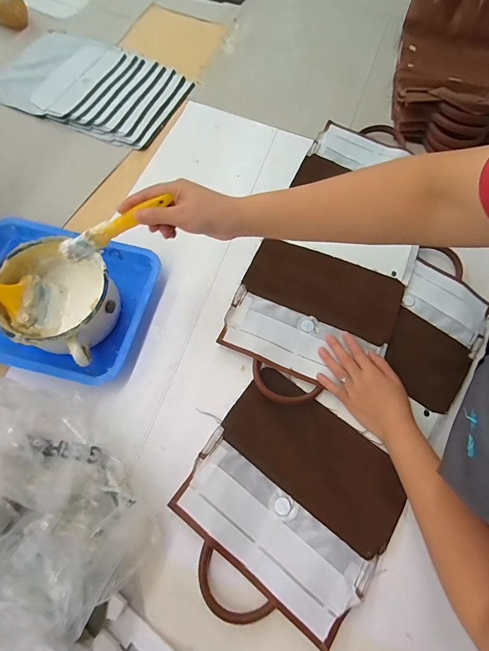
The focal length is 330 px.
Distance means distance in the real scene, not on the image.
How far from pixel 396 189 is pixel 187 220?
0.213 metres

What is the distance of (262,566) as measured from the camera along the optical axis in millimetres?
413

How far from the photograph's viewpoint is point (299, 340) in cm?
51.1

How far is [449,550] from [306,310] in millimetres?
328

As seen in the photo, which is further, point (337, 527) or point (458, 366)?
point (458, 366)

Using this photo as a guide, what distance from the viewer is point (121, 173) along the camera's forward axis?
2.019ft

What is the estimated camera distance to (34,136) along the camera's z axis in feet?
2.187

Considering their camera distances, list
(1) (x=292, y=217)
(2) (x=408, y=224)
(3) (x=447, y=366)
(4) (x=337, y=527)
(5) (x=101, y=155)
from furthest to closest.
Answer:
(5) (x=101, y=155), (3) (x=447, y=366), (4) (x=337, y=527), (1) (x=292, y=217), (2) (x=408, y=224)

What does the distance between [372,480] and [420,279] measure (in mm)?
322

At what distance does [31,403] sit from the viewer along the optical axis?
0.426 m

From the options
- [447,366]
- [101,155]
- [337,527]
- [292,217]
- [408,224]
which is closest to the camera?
[408,224]

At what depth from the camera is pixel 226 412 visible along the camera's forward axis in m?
0.480

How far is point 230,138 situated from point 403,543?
0.755 metres

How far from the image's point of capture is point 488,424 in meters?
0.252

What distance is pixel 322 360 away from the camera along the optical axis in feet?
1.633

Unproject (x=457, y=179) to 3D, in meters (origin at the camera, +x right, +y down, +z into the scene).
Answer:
(0.180, -0.123, 0.273)

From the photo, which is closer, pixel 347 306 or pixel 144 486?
pixel 144 486

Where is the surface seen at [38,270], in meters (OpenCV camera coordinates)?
(-0.300, -0.082, 0.490)

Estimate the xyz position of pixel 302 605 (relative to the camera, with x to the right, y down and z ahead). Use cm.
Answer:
(6.6, 31.6, 39.8)

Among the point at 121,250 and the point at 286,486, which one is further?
the point at 121,250

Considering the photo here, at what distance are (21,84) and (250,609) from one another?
990 mm

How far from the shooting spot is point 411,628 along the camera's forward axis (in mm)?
405

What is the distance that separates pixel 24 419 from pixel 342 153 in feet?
2.292
